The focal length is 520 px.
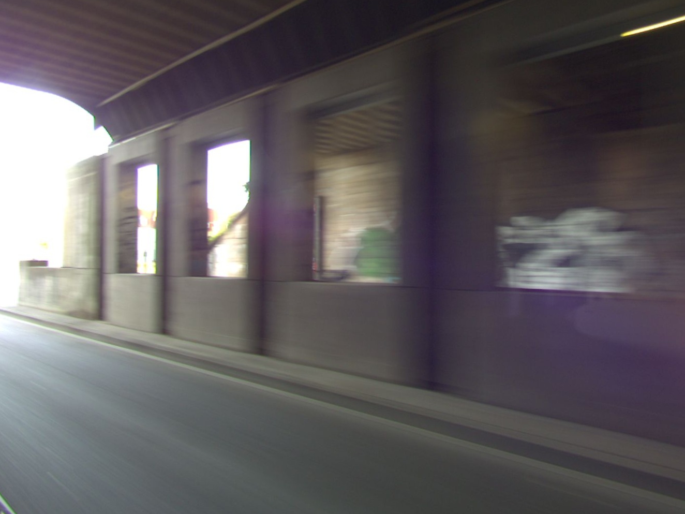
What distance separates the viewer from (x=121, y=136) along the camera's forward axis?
39.2ft

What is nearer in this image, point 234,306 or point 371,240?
point 234,306

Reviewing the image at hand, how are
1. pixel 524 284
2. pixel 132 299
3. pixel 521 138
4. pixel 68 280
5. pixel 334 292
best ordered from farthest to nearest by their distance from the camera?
1. pixel 68 280
2. pixel 132 299
3. pixel 334 292
4. pixel 521 138
5. pixel 524 284

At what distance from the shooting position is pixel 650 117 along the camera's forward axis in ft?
30.4

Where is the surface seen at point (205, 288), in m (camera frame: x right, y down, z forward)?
(-2.23, 0.49, 8.84)

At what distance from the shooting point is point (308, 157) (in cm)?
717

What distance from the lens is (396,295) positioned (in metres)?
5.79

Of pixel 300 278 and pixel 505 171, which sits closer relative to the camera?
pixel 505 171

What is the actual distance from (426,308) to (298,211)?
7.73 ft

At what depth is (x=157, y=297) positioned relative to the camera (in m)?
10.2

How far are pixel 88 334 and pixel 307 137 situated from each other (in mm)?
6719

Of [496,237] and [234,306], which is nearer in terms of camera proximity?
[496,237]

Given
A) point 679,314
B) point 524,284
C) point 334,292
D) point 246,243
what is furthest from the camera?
point 246,243

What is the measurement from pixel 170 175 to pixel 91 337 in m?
3.45

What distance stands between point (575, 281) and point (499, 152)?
1387mm

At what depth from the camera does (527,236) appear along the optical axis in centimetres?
511

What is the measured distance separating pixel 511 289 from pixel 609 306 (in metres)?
0.88

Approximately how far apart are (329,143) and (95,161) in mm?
7456

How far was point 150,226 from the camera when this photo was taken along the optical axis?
10307mm

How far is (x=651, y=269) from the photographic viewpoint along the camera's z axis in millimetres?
9318

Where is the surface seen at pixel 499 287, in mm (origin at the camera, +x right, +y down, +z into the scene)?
(1500, 281, 4816)

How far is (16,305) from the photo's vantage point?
1673 cm

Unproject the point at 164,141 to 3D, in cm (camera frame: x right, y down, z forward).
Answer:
(-333, -213, 1012)
